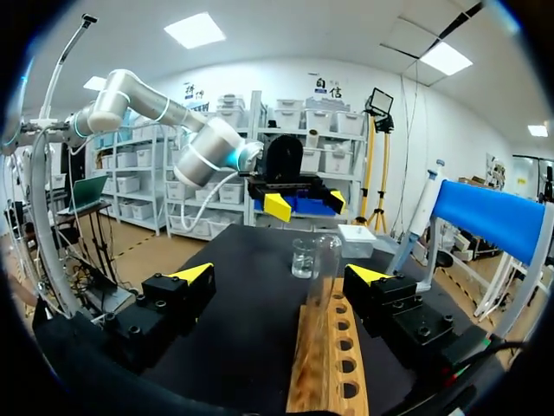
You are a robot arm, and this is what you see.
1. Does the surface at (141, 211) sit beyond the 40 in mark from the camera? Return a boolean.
True
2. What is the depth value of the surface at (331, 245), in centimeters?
11.9 cm
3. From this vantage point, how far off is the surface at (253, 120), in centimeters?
174.3 cm
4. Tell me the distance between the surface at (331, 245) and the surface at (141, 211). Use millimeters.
3072 mm
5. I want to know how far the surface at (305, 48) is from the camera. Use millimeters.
1758 mm
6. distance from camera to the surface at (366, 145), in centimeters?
160.5 cm
